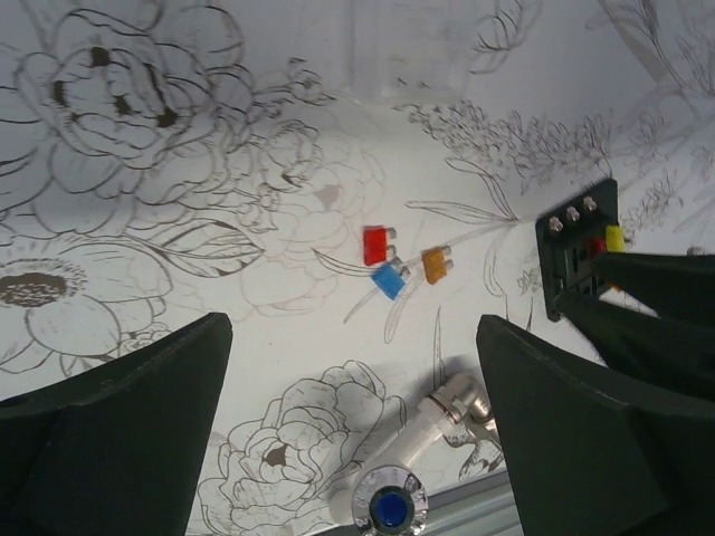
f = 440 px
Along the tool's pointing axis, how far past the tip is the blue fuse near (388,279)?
about 2.7 inches
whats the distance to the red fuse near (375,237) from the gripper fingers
about 3.5 inches
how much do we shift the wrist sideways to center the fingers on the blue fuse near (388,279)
right by 0.9 inches
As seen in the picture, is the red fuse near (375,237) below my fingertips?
no
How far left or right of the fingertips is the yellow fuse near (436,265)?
right by 2.0 inches
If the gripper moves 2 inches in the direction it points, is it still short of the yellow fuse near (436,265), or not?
yes
